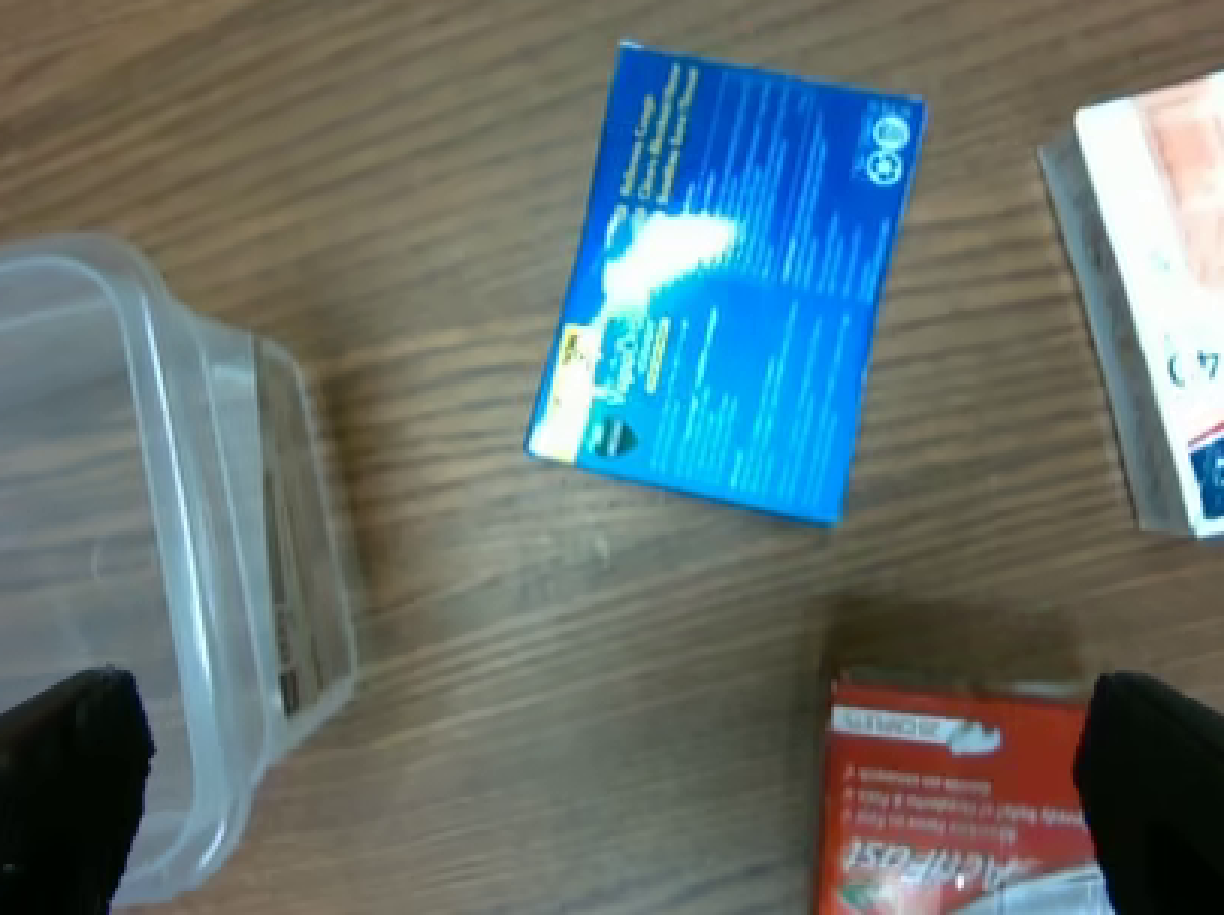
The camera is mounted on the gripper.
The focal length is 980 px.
Query: The gripper's maximum opening is 6 inches. Is the blue box at x=726, y=282 narrow enough to go between the fingers?
Result: yes
Query: Toward the blue box at x=726, y=282: must the red box at x=956, y=795 shift left or right in the frame?
Result: left
Query: Toward the red box at x=956, y=795, does the blue box at x=726, y=282 need to move up or down in the image?
Result: down
